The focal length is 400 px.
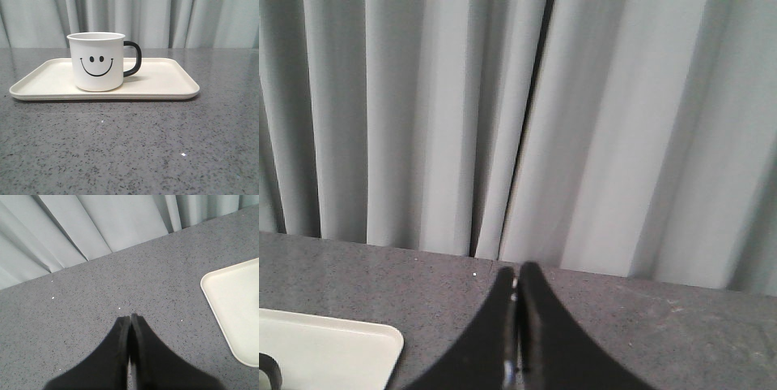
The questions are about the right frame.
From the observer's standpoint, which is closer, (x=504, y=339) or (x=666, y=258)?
(x=504, y=339)

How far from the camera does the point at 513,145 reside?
2.103 feet

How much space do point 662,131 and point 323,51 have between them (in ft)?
1.748

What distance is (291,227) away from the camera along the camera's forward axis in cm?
72.8

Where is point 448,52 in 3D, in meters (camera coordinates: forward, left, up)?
(0.593, 0.099, 0.197)

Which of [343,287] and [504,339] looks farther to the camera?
[343,287]

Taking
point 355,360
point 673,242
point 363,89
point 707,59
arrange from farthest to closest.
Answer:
point 673,242 → point 363,89 → point 707,59 → point 355,360

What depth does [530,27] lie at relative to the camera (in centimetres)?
57.6

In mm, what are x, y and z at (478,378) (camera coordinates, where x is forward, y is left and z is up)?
(63, 6, -30)

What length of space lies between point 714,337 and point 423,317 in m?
0.429

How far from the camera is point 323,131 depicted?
2.153 feet

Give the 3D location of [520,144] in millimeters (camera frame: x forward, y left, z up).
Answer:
(659, -9, 69)

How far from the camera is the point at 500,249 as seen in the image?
2.378 ft

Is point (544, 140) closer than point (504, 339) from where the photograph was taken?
No

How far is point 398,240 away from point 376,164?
16.0 cm

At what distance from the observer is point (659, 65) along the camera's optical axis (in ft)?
1.939

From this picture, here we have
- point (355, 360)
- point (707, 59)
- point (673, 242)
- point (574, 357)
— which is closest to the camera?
point (574, 357)

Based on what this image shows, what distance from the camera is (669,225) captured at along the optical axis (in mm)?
722

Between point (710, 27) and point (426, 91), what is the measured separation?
17.00 inches

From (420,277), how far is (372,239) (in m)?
0.141

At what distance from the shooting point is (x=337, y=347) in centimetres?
49.6

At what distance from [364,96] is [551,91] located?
12.09 inches

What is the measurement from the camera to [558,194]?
702mm
